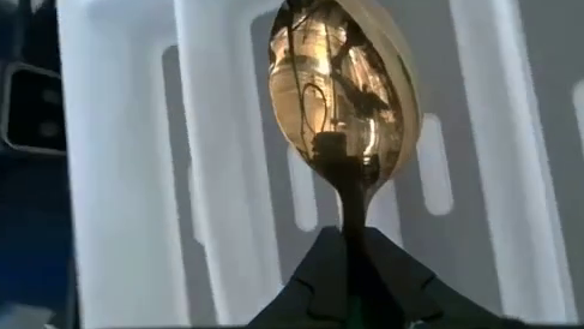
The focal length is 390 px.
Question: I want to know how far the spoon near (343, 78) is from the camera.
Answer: Around 9.8 cm

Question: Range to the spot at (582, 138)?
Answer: Around 13.6 cm

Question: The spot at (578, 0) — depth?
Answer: Around 14.2 cm

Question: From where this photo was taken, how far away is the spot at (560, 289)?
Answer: Around 13.6 cm

